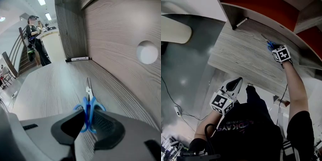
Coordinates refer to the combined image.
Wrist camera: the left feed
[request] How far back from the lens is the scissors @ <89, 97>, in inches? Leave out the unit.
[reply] 5.5
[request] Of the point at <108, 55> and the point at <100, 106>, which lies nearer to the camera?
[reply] point at <100, 106>
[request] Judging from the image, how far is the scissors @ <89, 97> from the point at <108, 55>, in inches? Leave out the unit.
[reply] 6.3
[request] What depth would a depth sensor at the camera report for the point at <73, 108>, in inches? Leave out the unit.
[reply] 5.1
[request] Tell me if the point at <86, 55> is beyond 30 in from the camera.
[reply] No.
